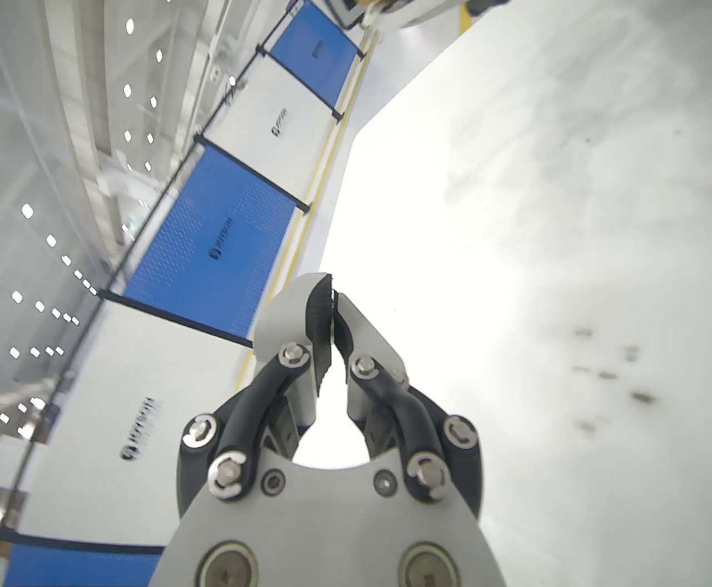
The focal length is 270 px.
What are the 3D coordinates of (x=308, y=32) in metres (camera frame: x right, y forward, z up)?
(-0.342, 3.059, 3.228)

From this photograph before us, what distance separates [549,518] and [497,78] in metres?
0.461

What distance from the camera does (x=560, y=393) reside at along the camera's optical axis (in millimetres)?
158

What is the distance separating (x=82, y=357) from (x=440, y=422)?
85.98 inches

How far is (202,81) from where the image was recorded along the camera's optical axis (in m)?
3.721

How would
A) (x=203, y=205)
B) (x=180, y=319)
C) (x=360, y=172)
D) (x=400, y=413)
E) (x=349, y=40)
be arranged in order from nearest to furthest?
1. (x=400, y=413)
2. (x=360, y=172)
3. (x=180, y=319)
4. (x=203, y=205)
5. (x=349, y=40)

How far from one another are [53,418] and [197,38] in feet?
16.789

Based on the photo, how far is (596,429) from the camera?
0.138 metres

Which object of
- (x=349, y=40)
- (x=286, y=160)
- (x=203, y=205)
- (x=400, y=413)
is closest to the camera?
(x=400, y=413)

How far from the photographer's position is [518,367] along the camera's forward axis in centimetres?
18.4

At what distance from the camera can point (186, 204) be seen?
6.657ft

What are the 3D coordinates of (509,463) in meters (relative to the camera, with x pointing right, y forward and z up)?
(0.112, 0.164, -0.107)

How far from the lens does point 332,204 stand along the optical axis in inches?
90.42

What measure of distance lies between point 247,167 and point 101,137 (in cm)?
307.4

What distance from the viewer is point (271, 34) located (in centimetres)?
281.4

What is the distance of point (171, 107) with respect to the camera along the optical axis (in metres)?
3.897

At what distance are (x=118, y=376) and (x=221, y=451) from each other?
2116 mm

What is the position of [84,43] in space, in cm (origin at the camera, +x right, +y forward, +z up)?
(-297.0, 266.7, 298.3)

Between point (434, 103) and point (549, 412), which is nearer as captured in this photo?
point (549, 412)

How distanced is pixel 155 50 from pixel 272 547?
5550 mm

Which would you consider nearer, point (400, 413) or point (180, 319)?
point (400, 413)

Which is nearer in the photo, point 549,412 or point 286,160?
point 549,412

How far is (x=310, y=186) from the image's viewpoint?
2.825 meters
